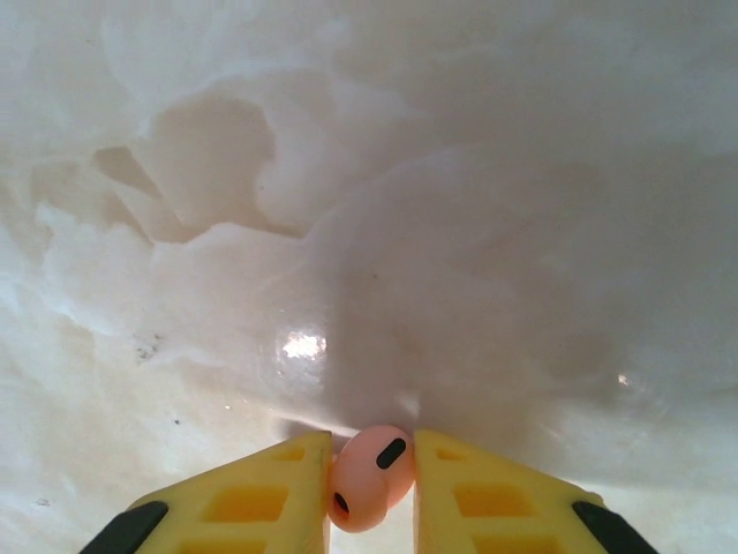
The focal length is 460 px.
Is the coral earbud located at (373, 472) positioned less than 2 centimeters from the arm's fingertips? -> Yes.
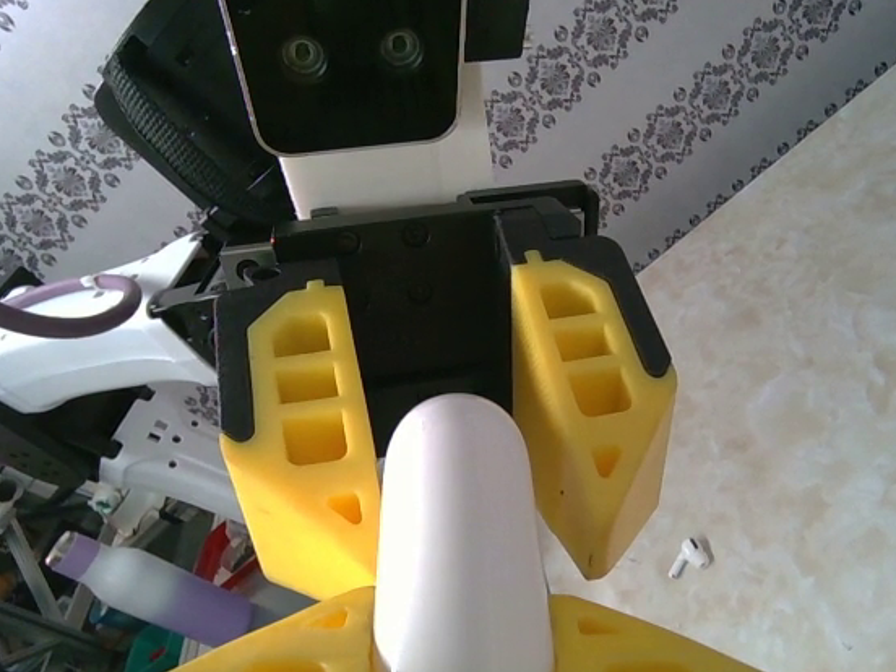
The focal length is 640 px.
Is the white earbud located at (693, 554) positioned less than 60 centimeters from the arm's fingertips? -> Yes.
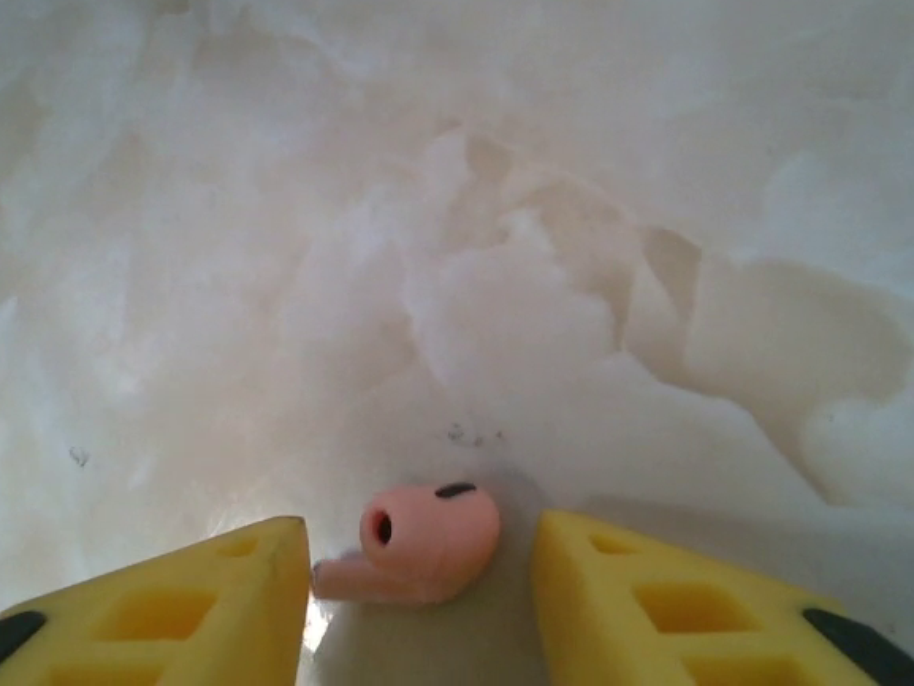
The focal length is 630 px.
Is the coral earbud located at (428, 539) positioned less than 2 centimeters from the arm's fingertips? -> Yes.
